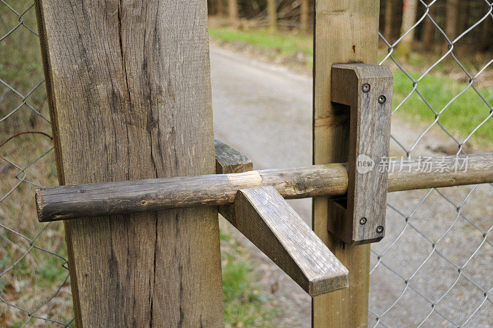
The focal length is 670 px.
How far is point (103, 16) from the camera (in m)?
0.828
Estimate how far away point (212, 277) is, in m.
0.930
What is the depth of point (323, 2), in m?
0.890
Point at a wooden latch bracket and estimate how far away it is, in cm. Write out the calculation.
Position in the image: (363, 150)
Edge pixels: (360, 243), (364, 63)
Size in the image = sqrt((364 - 360)**2 + (243 - 63)**2) = 180 px
Physical size ~ 24.0 cm
Distance = focal length * physical size / size in the image = 670 * 24.0 / 180 = 89.3 cm
